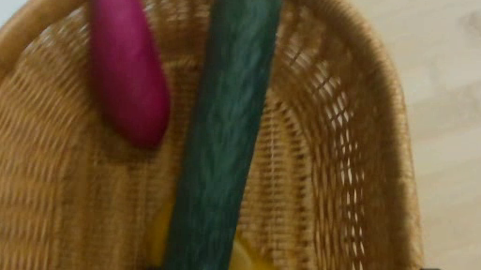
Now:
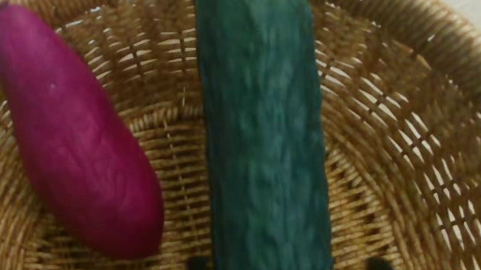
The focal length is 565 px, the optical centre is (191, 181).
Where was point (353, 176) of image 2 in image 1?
[297, 128]
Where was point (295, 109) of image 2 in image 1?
[253, 52]
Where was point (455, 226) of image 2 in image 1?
[349, 169]
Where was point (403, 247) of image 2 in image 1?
[315, 179]
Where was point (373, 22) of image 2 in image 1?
[324, 24]
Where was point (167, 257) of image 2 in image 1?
[163, 154]
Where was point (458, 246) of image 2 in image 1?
[348, 182]
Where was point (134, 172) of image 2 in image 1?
[156, 86]
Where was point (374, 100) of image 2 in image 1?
[321, 81]
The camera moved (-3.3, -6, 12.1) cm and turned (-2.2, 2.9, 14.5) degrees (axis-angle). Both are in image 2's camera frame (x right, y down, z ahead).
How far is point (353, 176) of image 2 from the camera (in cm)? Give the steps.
In image 1: (297, 128)
Lens distortion: small
With the camera's turn undone = (297, 128) rotated by (2.2, -2.9, -14.5) degrees = (249, 85)
Disparity in x = 249 − 353 = -104 px
Pixels from centre = 249 − 191 = 58 px
Depth = (focal length × move right − pixels from centre × move ahead) ÷ disparity = (565 × (-3.3) − 58 × 12.1) ÷ (-104) = (-1864.5 − 701.8) ÷ (-104) = -2566.3 ÷ (-104) = 24.7 cm
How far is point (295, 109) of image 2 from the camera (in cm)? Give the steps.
In image 1: (253, 52)
Lens distortion: small
With the camera's turn undone = (253, 52) rotated by (2.2, -2.9, -14.5) degrees = (188, 22)
Disparity in x = 188 − 295 = -107 px
Pixels from centre = 188 − 191 = -3 px
Depth = (focal length × move right − pixels from centre × move ahead) ÷ disparity = (565 × (-3.3) − (-3) × 12.1) ÷ (-107) = (-1864.5 − (-36.3)) ÷ (-107) = -1828.2 ÷ (-107) = 17.1 cm
